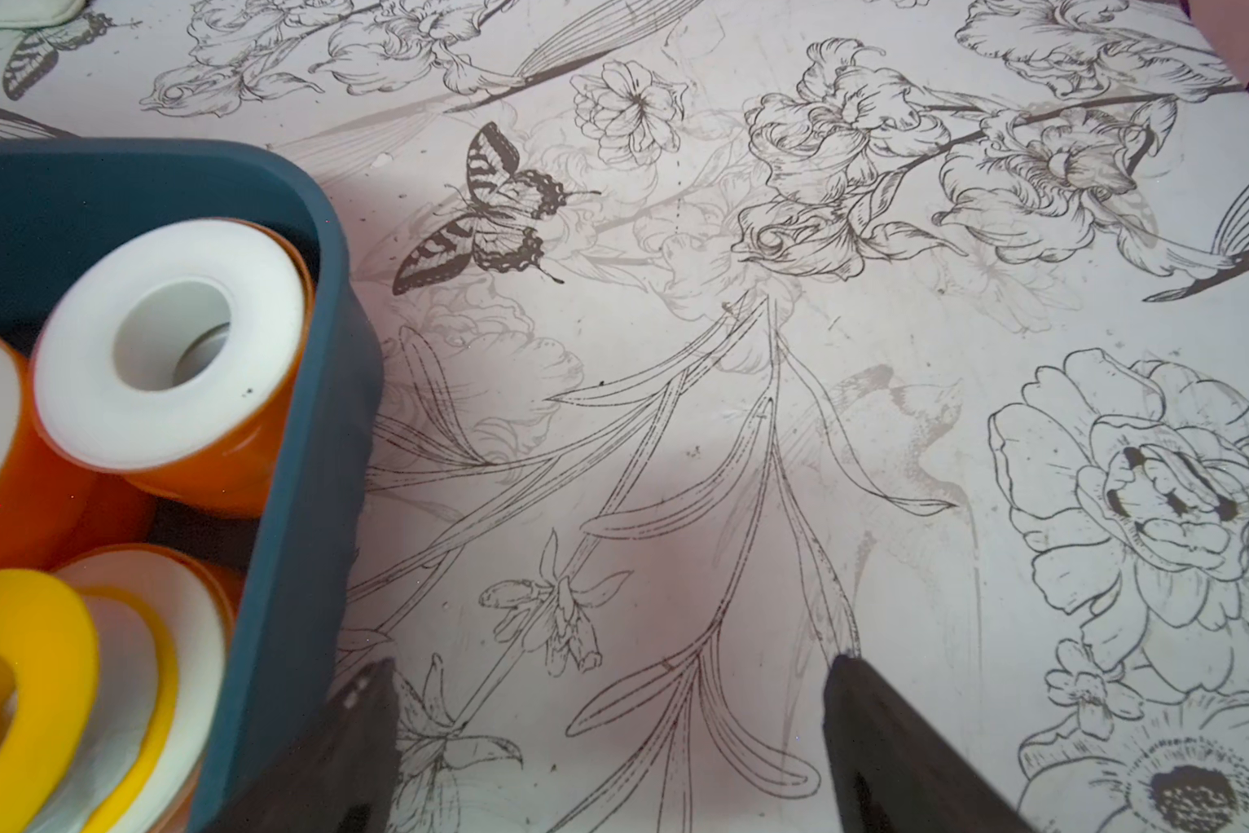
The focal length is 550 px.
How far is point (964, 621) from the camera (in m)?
0.17
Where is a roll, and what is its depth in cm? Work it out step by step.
Location: (171, 341)
Endpoints: (135, 484), (202, 220)
Size in pixels = sqrt((202 - 135)^2 + (484 - 220)^2) = 272 px
Actual size ≈ 7.0 cm
Distance from the camera = focal length * actual size / size in pixels = 550 * 7.0 / 272 = 14.2 cm
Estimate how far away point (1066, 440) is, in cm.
19.3
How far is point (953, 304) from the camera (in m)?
0.22
